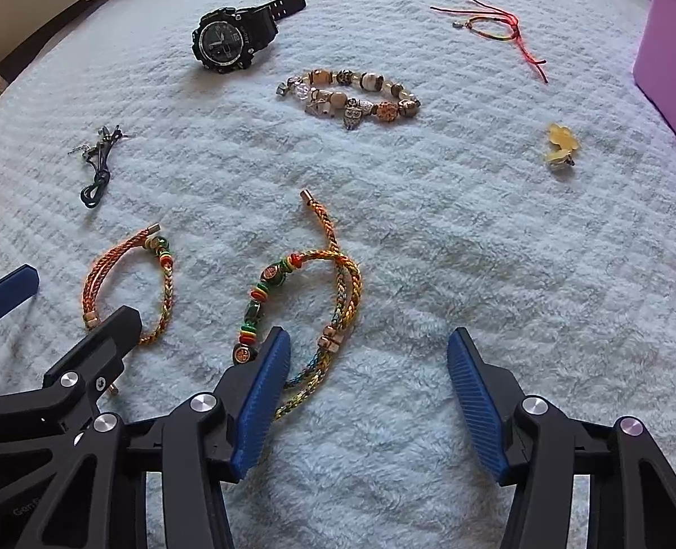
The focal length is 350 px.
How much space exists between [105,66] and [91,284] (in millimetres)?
328

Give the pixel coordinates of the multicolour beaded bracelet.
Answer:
(303, 300)

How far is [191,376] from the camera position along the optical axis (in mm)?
120

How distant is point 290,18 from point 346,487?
351 mm

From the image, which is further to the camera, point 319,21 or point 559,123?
point 319,21

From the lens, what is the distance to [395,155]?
0.157 meters

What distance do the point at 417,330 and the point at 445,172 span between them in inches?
3.01

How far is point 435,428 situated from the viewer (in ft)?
0.339

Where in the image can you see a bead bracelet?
[354,98]

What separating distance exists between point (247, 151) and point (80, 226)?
0.377 feet

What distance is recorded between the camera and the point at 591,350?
0.105 metres

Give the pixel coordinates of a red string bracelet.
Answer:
[500, 23]

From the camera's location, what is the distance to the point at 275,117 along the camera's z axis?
0.587 ft

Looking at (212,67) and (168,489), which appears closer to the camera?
(168,489)

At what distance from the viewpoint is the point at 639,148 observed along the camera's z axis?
149 millimetres

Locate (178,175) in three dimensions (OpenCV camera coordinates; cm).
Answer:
(-8.8, -5.3, 17.0)

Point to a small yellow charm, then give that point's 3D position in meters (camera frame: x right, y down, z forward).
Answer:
(561, 147), at (0.123, -0.070, 0.153)

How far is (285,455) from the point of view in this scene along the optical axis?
0.343 feet

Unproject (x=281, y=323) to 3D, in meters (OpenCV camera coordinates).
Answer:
(-0.021, 0.018, 0.127)

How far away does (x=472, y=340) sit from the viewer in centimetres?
10.4

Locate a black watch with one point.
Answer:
[230,37]

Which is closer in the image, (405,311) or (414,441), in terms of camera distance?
(414,441)
